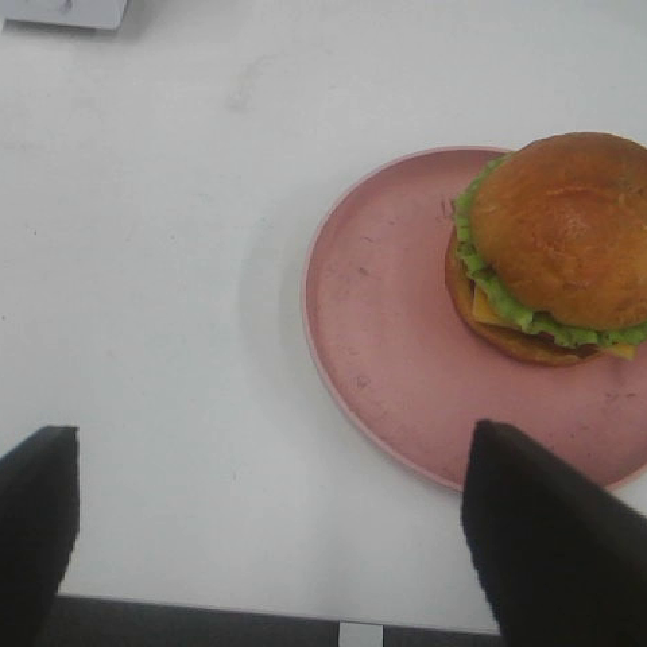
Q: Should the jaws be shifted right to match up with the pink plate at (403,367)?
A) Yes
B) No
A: A
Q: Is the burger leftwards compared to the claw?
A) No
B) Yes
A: A
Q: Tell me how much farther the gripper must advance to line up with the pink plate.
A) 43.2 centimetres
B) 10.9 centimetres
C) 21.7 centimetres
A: C
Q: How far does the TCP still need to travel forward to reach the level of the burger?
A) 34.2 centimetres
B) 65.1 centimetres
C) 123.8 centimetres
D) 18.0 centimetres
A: D
